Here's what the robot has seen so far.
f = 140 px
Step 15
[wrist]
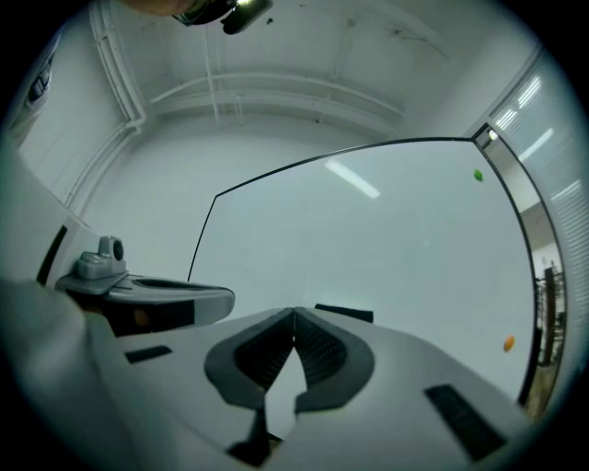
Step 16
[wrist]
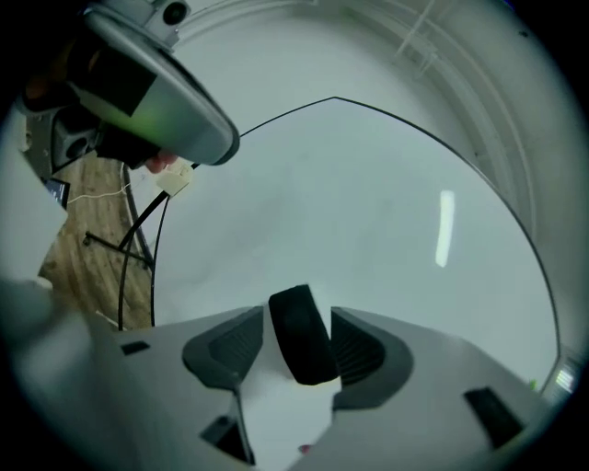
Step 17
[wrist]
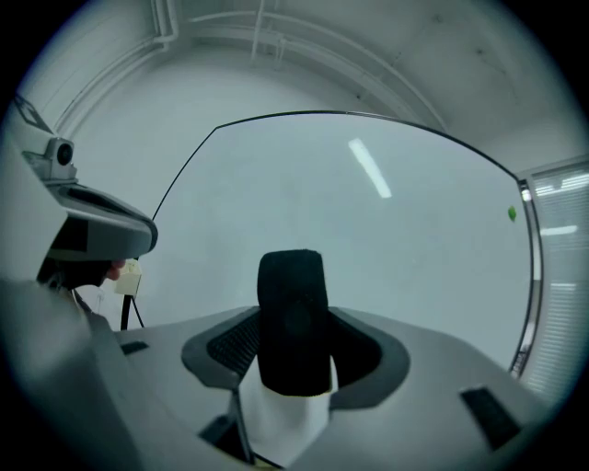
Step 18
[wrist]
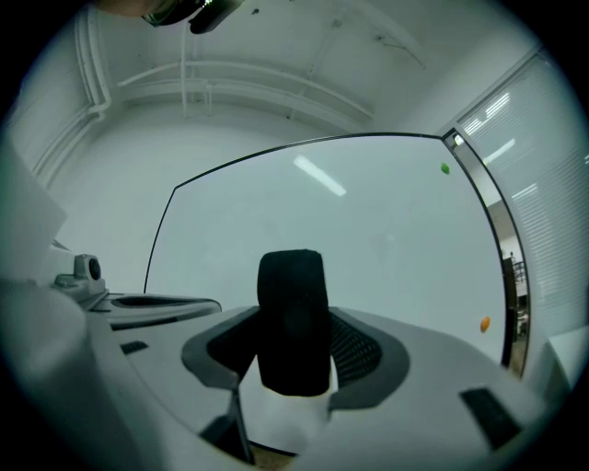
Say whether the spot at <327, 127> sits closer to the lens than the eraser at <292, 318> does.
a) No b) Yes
a)
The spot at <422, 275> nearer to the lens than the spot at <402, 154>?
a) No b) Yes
b)
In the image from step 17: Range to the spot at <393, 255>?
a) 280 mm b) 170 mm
b)
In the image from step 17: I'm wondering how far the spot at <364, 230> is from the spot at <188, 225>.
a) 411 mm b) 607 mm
a)
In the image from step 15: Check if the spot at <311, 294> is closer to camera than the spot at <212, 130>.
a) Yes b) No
a)
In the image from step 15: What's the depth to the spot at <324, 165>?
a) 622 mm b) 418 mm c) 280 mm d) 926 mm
b)
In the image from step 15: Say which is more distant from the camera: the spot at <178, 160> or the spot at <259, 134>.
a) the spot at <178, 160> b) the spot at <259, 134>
b)
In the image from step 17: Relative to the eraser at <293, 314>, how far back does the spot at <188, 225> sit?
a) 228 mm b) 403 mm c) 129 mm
a)
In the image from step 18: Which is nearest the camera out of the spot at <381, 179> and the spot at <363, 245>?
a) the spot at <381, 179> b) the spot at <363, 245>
b)
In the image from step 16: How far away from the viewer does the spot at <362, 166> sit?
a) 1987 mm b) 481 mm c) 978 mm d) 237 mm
d)
